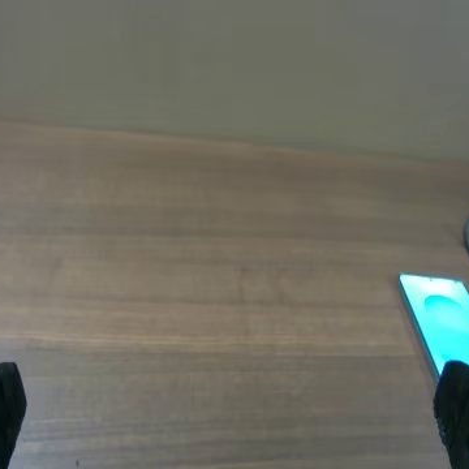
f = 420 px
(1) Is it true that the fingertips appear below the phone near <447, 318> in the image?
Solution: Yes.
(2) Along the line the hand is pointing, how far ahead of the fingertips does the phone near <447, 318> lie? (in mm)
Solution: The gripper's remaining advance to be level with the phone near <447, 318> is 241 millimetres.
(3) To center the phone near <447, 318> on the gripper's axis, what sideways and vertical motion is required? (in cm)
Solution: The sideways and vertical offset from the gripper's axis to the phone near <447, 318> is 19.7 centimetres to the right and 16.4 centimetres down.
